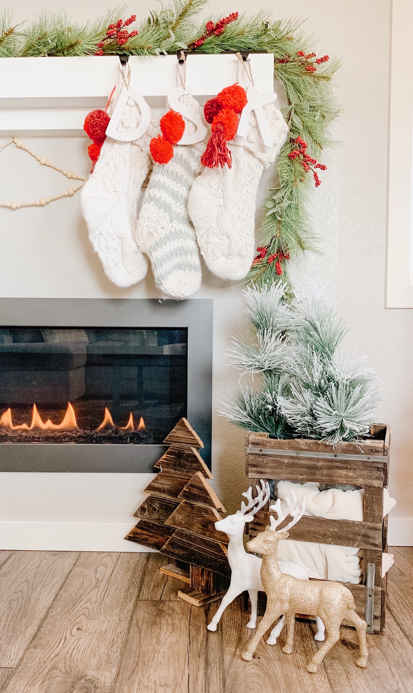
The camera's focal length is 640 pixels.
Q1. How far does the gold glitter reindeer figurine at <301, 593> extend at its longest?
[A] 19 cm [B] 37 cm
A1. B

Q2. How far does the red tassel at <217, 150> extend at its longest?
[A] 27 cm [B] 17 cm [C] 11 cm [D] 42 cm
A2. C

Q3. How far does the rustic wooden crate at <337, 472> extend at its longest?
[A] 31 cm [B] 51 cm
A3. B

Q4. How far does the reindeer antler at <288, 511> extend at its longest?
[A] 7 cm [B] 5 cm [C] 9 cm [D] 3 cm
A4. C

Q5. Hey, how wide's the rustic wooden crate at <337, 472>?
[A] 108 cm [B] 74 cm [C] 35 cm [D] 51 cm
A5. C

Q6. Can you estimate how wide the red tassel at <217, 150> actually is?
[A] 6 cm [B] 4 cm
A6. A

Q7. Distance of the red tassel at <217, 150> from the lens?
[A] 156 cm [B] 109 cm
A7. A

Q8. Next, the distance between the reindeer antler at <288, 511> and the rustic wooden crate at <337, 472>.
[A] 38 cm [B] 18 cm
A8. B

